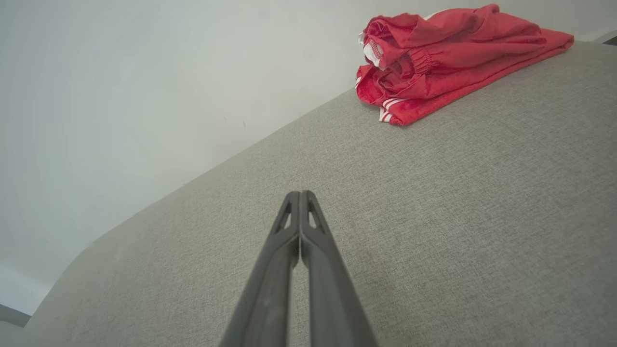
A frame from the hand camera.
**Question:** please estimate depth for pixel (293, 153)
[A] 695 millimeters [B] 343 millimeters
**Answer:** B

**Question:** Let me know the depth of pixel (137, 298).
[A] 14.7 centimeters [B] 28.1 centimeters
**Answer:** B

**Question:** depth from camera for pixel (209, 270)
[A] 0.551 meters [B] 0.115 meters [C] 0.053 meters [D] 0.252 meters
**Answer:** D

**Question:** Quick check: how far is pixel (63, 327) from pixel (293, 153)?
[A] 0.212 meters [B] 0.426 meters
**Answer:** B

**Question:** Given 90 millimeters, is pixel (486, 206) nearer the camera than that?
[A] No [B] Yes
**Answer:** A

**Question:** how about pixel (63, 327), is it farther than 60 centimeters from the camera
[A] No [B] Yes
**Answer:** A

